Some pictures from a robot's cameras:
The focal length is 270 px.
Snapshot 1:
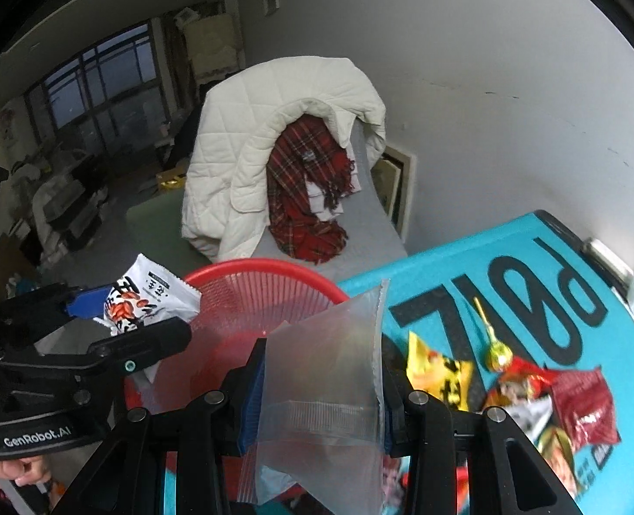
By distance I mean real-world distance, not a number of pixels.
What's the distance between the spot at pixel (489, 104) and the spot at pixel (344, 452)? Straight line: 68.0 cm.
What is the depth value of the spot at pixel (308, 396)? That's 8.1 cm.
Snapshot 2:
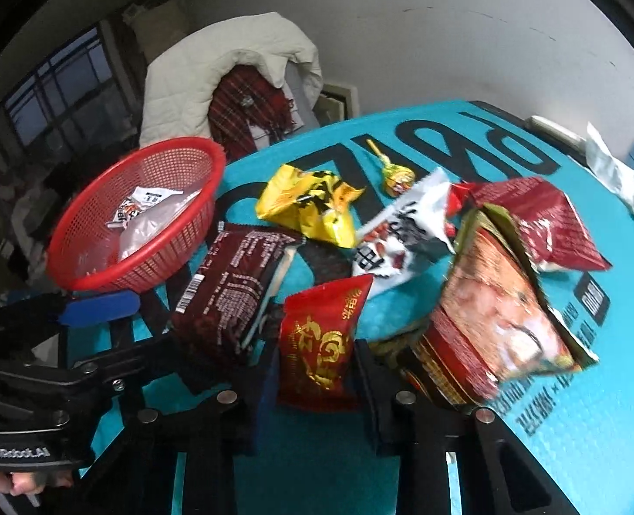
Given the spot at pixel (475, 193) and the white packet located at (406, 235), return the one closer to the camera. The white packet located at (406, 235), it seems.
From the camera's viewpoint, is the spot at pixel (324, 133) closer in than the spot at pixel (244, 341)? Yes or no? No
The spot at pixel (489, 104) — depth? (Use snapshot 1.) Approximately 44.6 cm.
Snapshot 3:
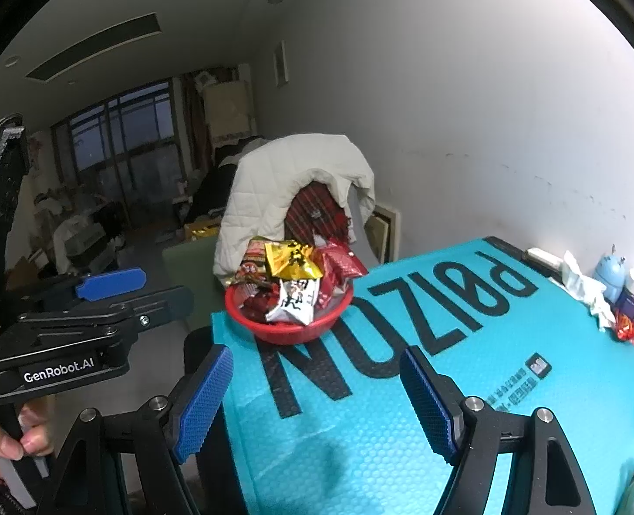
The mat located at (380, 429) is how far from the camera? The camera is 22.7 cm from the mat located at (380, 429).
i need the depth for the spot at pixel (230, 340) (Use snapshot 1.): Estimated at 22.7 cm.
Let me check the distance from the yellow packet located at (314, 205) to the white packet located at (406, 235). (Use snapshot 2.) My estimate is 6.5 cm.
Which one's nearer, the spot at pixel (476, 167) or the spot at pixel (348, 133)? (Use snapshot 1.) Looks like the spot at pixel (476, 167).
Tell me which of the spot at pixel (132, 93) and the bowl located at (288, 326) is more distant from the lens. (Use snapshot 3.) Farther: the spot at pixel (132, 93)
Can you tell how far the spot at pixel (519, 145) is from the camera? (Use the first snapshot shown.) It's 41.9 cm away.
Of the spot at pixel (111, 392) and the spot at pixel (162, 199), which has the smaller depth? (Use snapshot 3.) The spot at pixel (111, 392) is nearer the lens.
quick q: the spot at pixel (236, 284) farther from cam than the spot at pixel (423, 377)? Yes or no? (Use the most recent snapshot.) Yes
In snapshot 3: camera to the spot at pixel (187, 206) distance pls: 268.4 cm or so.
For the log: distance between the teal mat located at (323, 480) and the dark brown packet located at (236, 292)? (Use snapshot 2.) Around 10.7 cm, point to point.
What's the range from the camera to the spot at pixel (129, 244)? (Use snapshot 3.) I'd estimate 284.3 cm.
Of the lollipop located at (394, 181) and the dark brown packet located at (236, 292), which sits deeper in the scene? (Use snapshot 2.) The lollipop is deeper.
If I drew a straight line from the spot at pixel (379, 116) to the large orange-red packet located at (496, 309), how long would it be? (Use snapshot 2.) Roughly 31.5 cm in a straight line.
